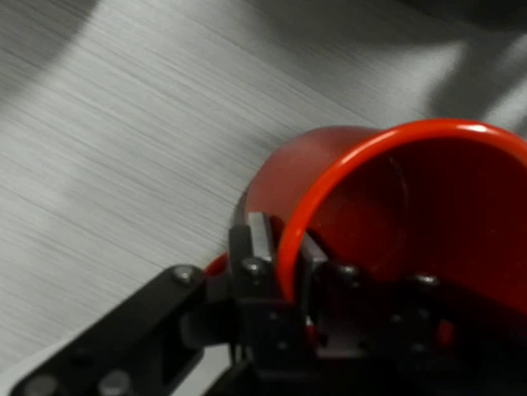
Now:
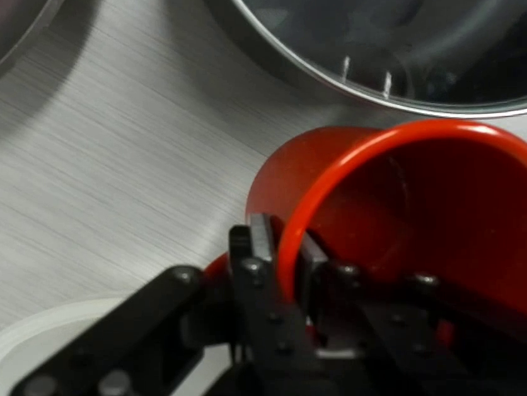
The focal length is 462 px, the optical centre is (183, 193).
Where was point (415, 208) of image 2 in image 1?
moved
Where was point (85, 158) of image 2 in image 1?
[117, 126]
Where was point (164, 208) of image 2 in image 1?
[223, 191]
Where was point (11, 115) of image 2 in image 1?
[16, 68]
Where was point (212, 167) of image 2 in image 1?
[288, 132]
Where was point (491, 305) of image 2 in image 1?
on the gripper
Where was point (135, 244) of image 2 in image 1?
[186, 240]
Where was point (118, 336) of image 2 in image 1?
on the gripper
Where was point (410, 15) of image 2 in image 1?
out of view
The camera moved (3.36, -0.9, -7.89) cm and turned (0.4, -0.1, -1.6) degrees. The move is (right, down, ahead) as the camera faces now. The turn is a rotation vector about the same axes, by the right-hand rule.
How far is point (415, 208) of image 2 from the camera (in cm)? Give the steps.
Match in image 1: it moved, so can't triangulate
Estimated depth ≈ 20.5 cm
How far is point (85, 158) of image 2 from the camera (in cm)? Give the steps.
Match in image 1: (117, 126)
Lens distortion: small
With the camera's turn undone = (117, 126) rotated by (-0.4, 0.1, 1.6) degrees = (120, 128)
Shift in x = 120 - 85 = 35 px
Pixels from centre = 120 - 183 = -63 px
Depth = (focal length × move right - pixels from centre × move ahead) / shift = (462 × 3.36 - (-63) × (-7.89)) / 35 = (1552.32 - 497.07) / 35 = 1055.25 / 35 = 30.1 cm
